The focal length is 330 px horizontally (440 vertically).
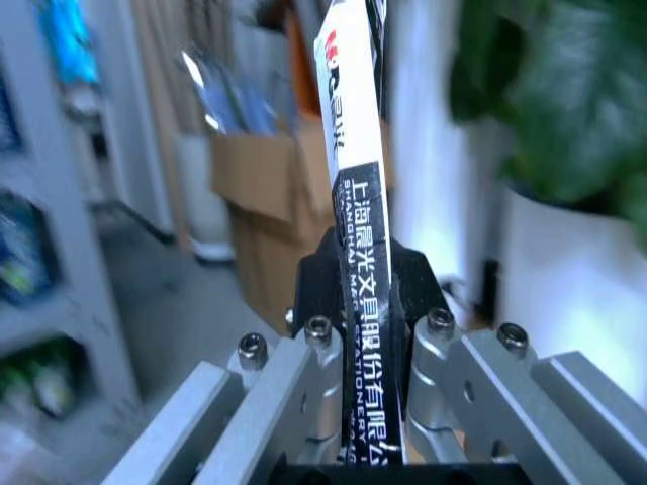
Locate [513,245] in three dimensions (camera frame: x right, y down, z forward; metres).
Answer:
(0.489, 0.002, 0.811)

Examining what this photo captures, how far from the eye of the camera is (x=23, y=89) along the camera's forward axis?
55.2cm

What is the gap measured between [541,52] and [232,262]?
55.70 inches

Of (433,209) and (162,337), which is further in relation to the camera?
(162,337)

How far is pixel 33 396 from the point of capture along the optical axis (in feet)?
2.249

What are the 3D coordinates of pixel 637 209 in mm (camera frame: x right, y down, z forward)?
(542, -44, 544)

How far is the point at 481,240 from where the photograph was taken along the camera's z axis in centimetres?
105.2

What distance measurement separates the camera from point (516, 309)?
823 millimetres

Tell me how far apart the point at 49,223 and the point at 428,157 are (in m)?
0.893

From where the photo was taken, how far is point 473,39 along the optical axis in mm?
722

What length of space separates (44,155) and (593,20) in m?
0.947

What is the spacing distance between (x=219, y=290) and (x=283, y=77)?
2.463ft

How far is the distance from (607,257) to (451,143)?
1.315ft

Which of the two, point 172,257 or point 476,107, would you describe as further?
point 172,257

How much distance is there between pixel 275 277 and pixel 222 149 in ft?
1.232

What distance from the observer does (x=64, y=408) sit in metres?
0.764

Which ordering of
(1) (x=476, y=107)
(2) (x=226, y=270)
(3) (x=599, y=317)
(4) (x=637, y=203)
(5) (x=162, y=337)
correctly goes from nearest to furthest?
(4) (x=637, y=203)
(3) (x=599, y=317)
(1) (x=476, y=107)
(5) (x=162, y=337)
(2) (x=226, y=270)

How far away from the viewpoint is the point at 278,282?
3.596ft

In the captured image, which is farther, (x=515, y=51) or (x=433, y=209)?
(x=433, y=209)

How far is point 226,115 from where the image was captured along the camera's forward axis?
1.207 metres

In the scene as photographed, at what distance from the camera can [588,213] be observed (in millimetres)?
640

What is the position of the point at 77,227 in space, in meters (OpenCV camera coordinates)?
(-0.479, -0.024, 0.631)

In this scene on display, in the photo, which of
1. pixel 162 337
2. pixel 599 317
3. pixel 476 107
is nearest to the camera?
pixel 599 317
